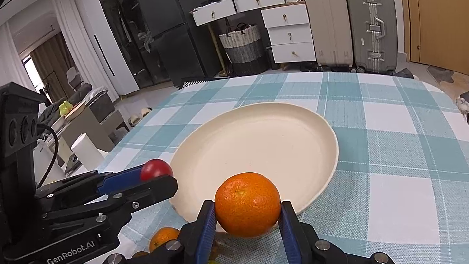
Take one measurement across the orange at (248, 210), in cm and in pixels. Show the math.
True size ≈ 4.0 cm
Edge pixels: (240, 173), (255, 237)
Size in pixels = sqrt((255 - 240)^2 + (237 - 173)^2) = 66 px
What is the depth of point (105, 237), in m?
0.079
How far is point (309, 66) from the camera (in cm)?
155.7
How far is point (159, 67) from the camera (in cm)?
225.8
